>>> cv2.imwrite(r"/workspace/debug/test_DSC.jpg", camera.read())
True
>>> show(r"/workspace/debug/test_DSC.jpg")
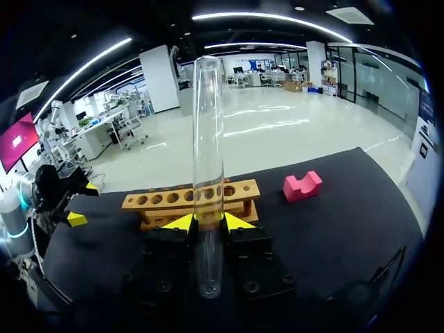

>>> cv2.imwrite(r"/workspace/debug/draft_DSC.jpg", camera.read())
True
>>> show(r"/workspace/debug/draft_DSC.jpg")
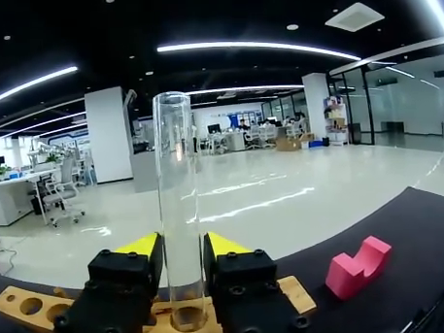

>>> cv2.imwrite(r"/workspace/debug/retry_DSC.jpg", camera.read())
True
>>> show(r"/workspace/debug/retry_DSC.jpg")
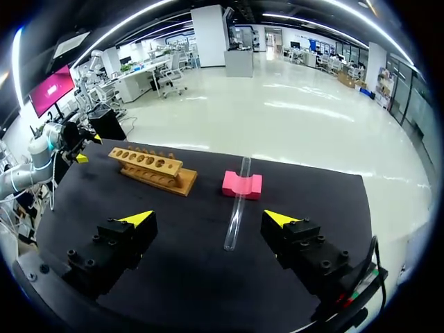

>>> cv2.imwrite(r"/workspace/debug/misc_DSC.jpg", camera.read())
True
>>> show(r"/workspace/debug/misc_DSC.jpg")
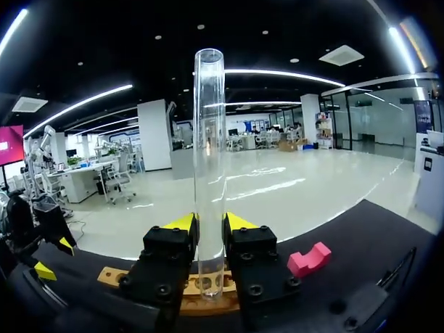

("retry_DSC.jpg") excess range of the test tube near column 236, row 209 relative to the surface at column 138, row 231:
22 cm
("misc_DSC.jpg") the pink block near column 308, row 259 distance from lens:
22 cm
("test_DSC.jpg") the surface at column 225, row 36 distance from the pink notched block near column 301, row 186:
586 cm
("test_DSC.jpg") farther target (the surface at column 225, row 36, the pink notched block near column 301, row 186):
the surface at column 225, row 36
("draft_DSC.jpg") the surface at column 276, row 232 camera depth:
184 cm
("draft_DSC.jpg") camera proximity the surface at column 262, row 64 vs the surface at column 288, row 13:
the surface at column 288, row 13
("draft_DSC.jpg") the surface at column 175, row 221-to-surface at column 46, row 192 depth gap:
217 cm
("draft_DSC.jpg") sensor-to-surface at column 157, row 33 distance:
273 cm
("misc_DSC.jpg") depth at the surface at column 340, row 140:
425 cm
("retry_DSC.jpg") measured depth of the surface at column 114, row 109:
280 cm
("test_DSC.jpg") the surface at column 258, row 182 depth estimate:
33 cm
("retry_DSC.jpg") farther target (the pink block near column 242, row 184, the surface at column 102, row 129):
the surface at column 102, row 129
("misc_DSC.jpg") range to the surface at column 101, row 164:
273 cm
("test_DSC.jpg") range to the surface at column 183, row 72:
499 cm
